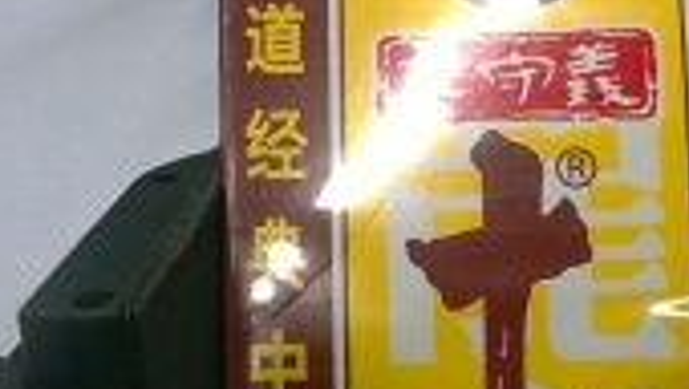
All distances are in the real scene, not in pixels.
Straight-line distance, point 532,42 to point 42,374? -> 2.0in
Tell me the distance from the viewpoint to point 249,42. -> 3.3in
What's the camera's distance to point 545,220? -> 3.1in
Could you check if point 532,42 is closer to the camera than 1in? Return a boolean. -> false
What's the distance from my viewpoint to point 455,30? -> 3.3in
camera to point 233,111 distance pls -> 3.3in
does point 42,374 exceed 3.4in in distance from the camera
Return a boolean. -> false
